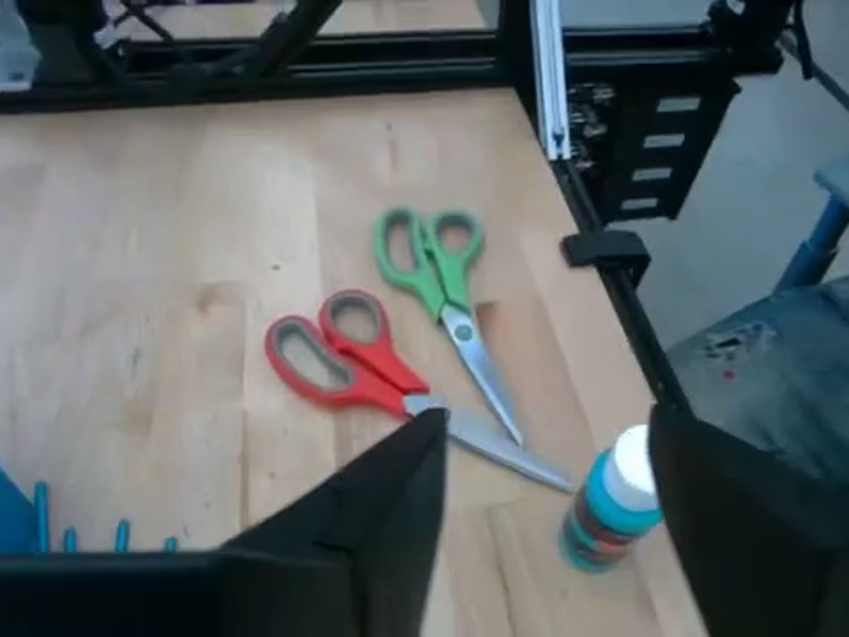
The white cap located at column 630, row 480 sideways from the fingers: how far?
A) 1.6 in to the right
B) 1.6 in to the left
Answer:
A)
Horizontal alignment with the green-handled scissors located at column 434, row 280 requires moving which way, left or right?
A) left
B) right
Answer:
A)
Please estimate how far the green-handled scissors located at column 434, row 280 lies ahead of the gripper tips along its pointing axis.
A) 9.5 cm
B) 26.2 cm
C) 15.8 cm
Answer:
B)
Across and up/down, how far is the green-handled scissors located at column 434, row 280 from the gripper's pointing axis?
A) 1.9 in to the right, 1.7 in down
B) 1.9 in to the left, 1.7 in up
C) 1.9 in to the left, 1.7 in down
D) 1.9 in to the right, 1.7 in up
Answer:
C)
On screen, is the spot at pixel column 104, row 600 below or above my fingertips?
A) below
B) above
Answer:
A)
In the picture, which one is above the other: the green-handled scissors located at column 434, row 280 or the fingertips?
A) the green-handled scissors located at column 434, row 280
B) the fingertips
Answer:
A)
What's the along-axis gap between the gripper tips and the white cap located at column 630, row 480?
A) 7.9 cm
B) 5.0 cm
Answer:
A)
